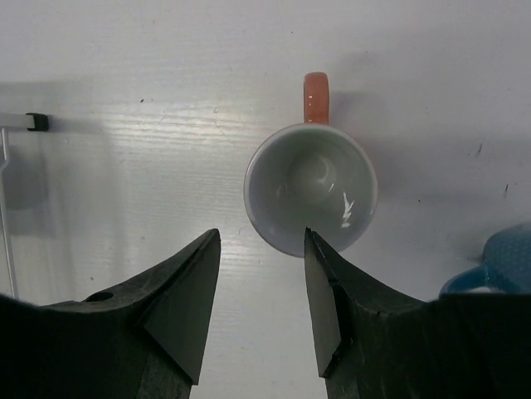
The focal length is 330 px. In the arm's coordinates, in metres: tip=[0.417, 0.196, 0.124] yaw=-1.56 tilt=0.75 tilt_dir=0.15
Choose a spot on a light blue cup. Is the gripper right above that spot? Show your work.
Light blue cup: at (504, 272)
Going straight down, the gripper lands at: (268, 226)
Offset right in the picture ≈ 0.141 m
Offset up in the picture ≈ -0.035 m
Picture right, in the arm's axes = (cos(yaw), sin(yaw)) = (cos(-1.56), sin(-1.56)) = (0.011, -1.000)
Picture up, in the arm's axes = (-sin(yaw), cos(yaw)) = (1.000, 0.011)
Move = offset right × picture right + offset up × picture up = 0.141 × (0.011, -1.000) + (-0.035) × (1.000, 0.011) = (-0.033, -0.141) m
Target = tip + move = (0.417, 0.196) + (-0.033, -0.141) = (0.384, 0.055) m
Distance to move = √((-0.033)² + (-0.141)²) = 0.145 m
Lined up (within 0.02 m)? 0.145 ≥ 0.02, so no
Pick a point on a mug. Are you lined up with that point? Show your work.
Mug: at (310, 178)
Going straight down, the gripper lands at: (268, 226)
Offset right in the picture ≈ 0.020 m
Offset up in the picture ≈ 0.019 m
Picture right, in the arm's axes = (cos(yaw), sin(yaw)) = (cos(-1.56), sin(-1.56)) = (0.011, -1.000)
Picture up, in the arm's axes = (-sin(yaw), cos(yaw)) = (1.000, 0.011)
Move = offset right × picture right + offset up × picture up = 0.020 × (0.011, -1.000) + 0.019 × (1.000, 0.011) = (0.019, -0.020) m
Target = tip + move = (0.417, 0.196) + (0.019, -0.020) = (0.436, 0.176) m
Distance to move = √(0.019² + (-0.020)²) = 0.028 m
Lined up (within 0.02 m)? 0.028 ≥ 0.02, so no
